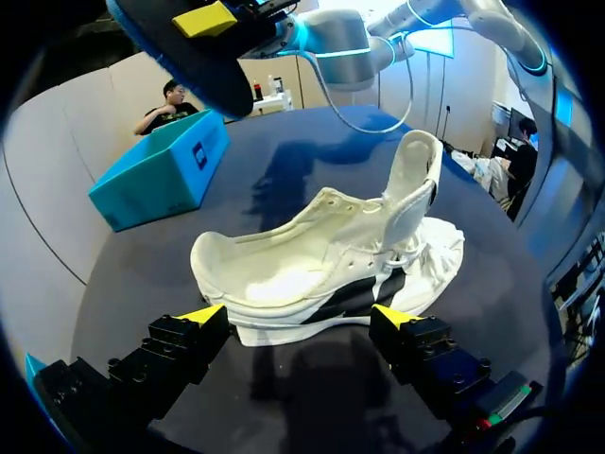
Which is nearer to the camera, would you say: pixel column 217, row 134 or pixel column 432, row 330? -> pixel column 432, row 330
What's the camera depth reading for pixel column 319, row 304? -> 13.6 cm
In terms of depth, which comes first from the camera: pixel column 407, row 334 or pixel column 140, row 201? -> pixel column 407, row 334
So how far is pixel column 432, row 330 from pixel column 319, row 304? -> 8.6 cm
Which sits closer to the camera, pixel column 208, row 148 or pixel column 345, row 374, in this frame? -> pixel column 345, row 374
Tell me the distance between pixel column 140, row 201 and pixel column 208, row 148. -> 20.9 cm
